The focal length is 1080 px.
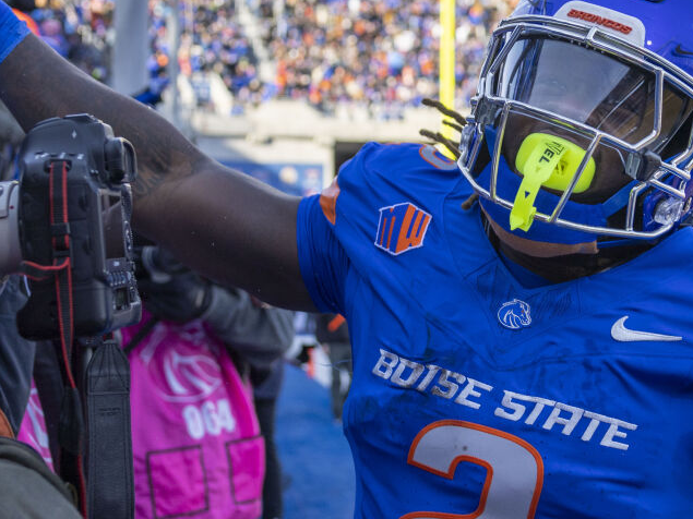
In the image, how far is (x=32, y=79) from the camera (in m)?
1.95

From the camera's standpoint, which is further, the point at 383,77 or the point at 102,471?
the point at 383,77

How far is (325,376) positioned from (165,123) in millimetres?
12421

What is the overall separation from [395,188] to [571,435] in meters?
0.56

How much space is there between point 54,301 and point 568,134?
2.49 feet

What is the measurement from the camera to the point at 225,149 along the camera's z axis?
25481mm

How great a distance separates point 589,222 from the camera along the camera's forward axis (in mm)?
1591

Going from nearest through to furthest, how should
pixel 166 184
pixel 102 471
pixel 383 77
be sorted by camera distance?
1. pixel 102 471
2. pixel 166 184
3. pixel 383 77

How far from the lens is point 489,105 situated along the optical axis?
5.61 feet

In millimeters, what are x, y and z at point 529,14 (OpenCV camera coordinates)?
(298, -397, 1712)

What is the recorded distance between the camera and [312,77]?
2770cm

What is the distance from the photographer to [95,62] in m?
25.3

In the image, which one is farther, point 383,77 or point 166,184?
point 383,77

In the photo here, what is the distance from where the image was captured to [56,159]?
1328 mm

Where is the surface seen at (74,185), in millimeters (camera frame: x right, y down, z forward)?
(-320, -90, 1332)

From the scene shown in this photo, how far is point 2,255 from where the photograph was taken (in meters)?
1.39

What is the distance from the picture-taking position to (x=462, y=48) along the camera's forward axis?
1161 inches

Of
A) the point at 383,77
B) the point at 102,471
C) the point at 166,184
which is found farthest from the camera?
the point at 383,77

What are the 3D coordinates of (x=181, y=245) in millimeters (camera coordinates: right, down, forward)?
(-294, -28, 2021)

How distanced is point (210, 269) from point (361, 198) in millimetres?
334

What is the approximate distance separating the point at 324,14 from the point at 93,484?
97.1 ft

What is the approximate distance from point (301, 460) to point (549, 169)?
726 cm
